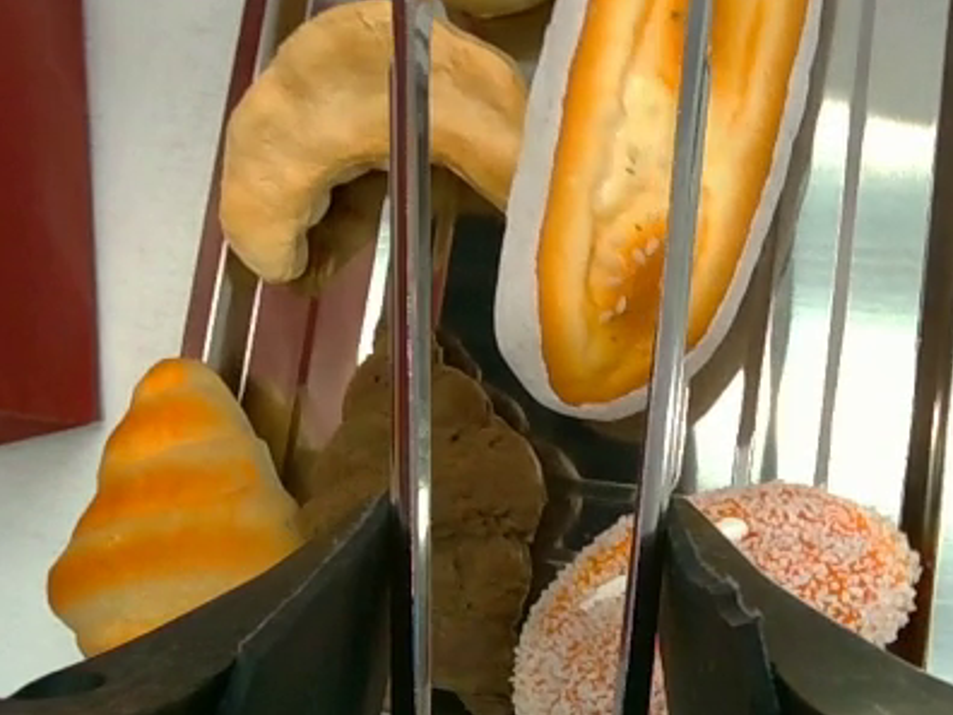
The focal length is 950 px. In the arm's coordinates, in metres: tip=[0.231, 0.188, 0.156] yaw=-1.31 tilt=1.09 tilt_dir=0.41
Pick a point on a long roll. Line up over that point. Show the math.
Long roll: pixel (617, 186)
Going straight down, the gripper lands at: (681, 554)
Gap right in the image ≈ -0.004 m
Gap up in the image ≈ 0.092 m
Image right, in the arm's axes = (cos(yaw), sin(yaw)) = (cos(-1.31), sin(-1.31)) = (0.258, -0.966)
Image up, in the arm's axes = (-sin(yaw), cos(yaw)) = (0.966, 0.258)
Move = gap right × image right + gap up × image up = -0.004 × (0.258, -0.966) + 0.092 × (0.966, 0.258) = (0.088, 0.028) m
Target = tip + move = (0.231, 0.188) + (0.088, 0.028) = (0.319, 0.216) m
Length of the move = √(0.088² + 0.028²) = 0.092 m
Already lined up (within 0.02 m)? 0.092 ≥ 0.02, so no
